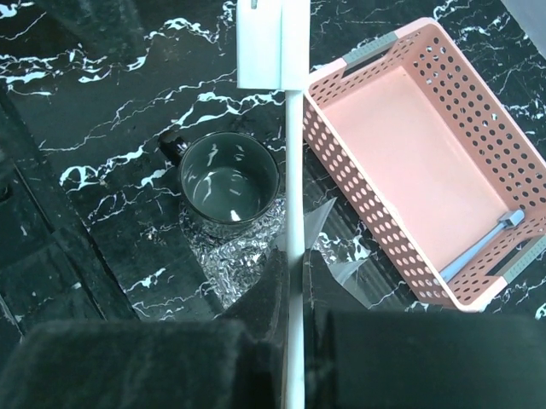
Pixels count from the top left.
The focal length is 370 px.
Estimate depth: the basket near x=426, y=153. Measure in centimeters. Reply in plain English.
Along the camera's viewing axis, the basket near x=426, y=153 is 49.3 centimeters out.
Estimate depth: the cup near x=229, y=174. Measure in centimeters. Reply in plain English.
Along the camera's viewing axis, the cup near x=229, y=174 is 42.2 centimeters out.
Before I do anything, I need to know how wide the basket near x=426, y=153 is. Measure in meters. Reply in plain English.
The real-world width of the basket near x=426, y=153 is close to 0.296 meters.
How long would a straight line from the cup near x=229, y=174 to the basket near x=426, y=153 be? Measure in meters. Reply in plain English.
The real-world distance between the cup near x=229, y=174 and the basket near x=426, y=153 is approximately 0.262 meters.
